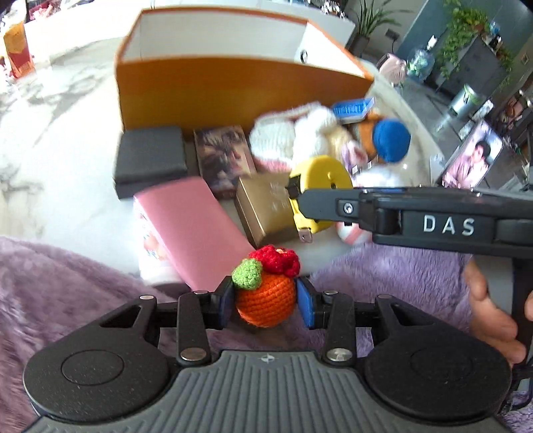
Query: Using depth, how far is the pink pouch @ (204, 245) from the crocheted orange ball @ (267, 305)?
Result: About 8 centimeters, straight-line.
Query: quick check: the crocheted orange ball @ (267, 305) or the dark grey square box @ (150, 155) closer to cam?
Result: Pretty sure it's the crocheted orange ball.
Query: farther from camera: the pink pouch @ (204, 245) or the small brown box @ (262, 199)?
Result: The small brown box.
